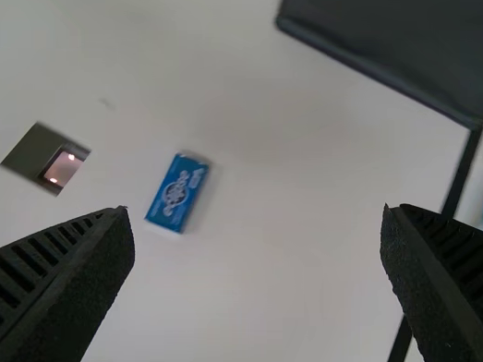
If you measured the whole blue box with a tape, what would you get along its longest side in millimetres? Return JSON.
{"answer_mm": 79}
How wide is the whole blue box where the fingers would close on it in millimetres? Return JSON.
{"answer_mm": 39}
Please report the distance between the lens and the whole blue box. In millimetres, please. Return JSON.
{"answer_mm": 384}
